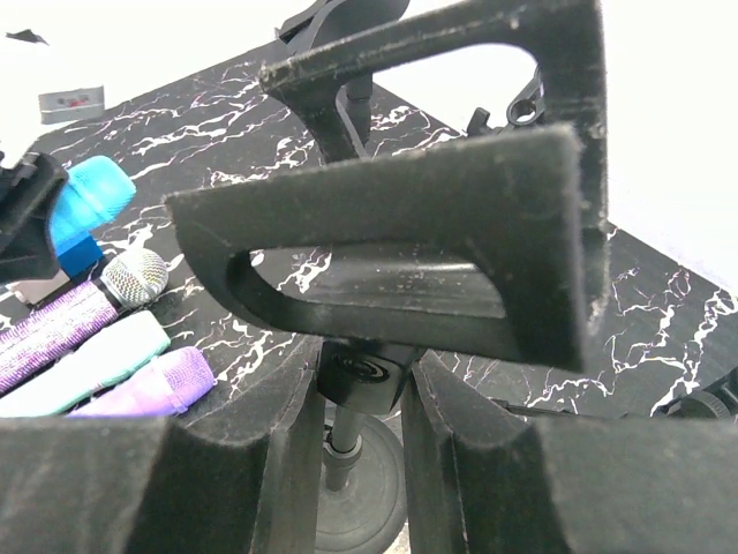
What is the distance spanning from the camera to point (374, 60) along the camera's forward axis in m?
0.065

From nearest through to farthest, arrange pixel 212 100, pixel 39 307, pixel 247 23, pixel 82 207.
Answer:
pixel 82 207 → pixel 39 307 → pixel 212 100 → pixel 247 23

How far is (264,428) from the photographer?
72mm

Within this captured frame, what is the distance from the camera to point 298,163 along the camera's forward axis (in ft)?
1.843

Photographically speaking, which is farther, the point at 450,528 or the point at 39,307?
the point at 39,307

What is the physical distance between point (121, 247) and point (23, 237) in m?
0.168

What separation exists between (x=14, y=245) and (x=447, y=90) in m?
0.513

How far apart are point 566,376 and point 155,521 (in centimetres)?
43.4

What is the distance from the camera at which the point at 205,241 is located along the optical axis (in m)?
0.065

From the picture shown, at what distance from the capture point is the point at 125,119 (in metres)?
0.594

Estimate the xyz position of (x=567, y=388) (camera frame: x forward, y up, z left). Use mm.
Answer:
(406, -96, -179)

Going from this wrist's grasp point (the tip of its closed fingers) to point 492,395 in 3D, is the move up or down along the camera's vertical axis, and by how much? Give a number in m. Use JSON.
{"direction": "down", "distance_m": 0.080}

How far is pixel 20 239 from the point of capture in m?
0.303

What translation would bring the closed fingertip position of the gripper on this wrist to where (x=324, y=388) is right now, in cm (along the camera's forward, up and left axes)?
(-3.6, -0.7, 1.0)

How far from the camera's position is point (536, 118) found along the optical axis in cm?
27.8

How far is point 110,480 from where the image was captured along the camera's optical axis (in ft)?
0.101

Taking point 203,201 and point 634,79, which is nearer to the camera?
point 203,201

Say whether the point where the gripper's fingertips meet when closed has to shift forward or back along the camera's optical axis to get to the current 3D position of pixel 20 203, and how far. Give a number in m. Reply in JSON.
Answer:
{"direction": "forward", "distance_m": 0.128}

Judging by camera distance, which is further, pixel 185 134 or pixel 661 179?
pixel 185 134

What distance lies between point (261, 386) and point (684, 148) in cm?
50.7

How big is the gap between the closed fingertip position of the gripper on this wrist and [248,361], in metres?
0.280

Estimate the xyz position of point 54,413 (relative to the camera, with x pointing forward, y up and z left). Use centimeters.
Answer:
(34.5, -10.2, 24.3)

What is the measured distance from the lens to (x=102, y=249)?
45.6cm

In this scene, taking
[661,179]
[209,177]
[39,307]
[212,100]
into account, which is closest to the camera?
[39,307]

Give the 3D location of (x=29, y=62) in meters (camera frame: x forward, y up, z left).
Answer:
(0.246, 0.120, 0.187)

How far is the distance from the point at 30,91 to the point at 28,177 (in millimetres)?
52
